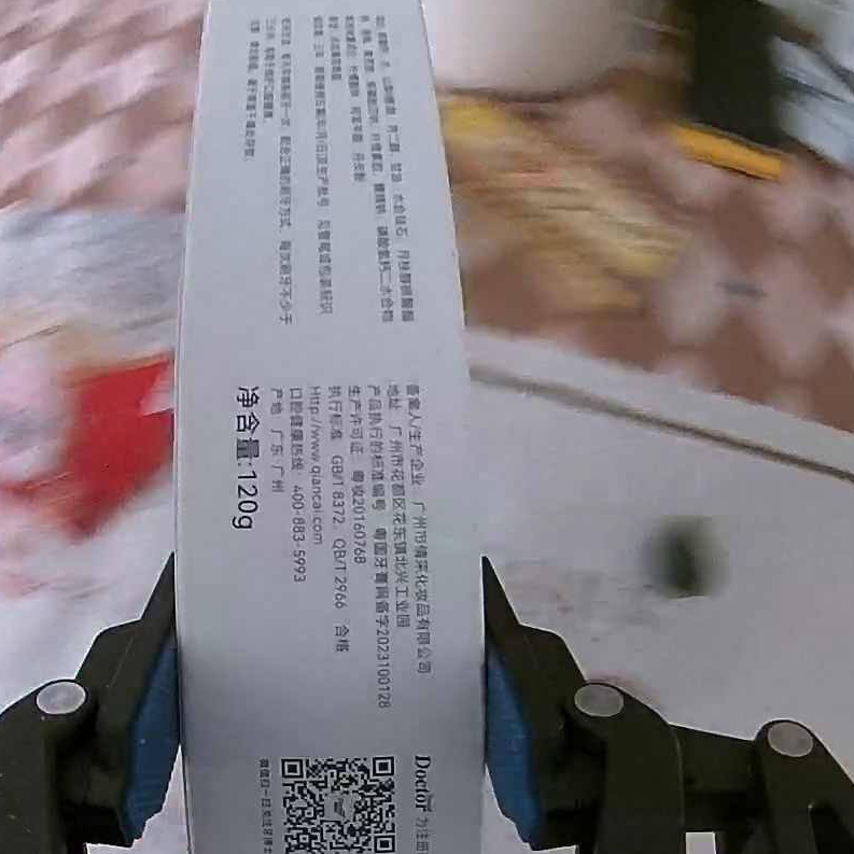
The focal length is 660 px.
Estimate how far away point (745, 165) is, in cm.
31.6
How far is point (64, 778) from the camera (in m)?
0.06
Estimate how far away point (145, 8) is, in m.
0.38
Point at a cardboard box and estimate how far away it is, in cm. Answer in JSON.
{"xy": [330, 572], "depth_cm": 9.7}
